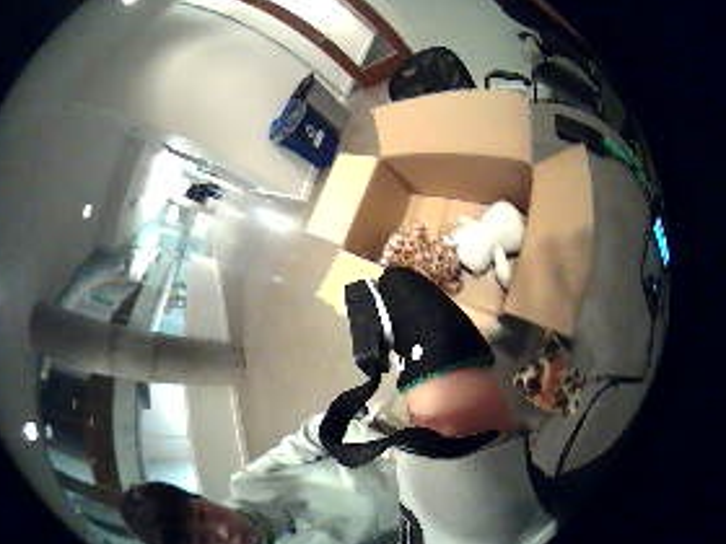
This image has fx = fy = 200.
### Measure how much further back the surface at 333,156 is relative to the surface at 309,128.
31 centimetres.

### Tell me if the surface at 307,130 is beyond 100 centimetres from the camera. Return a boolean.
True

### How long would a straight line from the surface at 348,136 to the surface at 333,156 be?
Somewhere around 31 centimetres.

### How far does the surface at 410,218 lie from the point of view of this shot?
Maybe 51 centimetres.

### Work out how far the surface at 493,242 is from the camera's viewpoint.
31 centimetres.

### Does the surface at 348,136 lie farther from the camera than the surface at 221,104? Return a boolean.
True

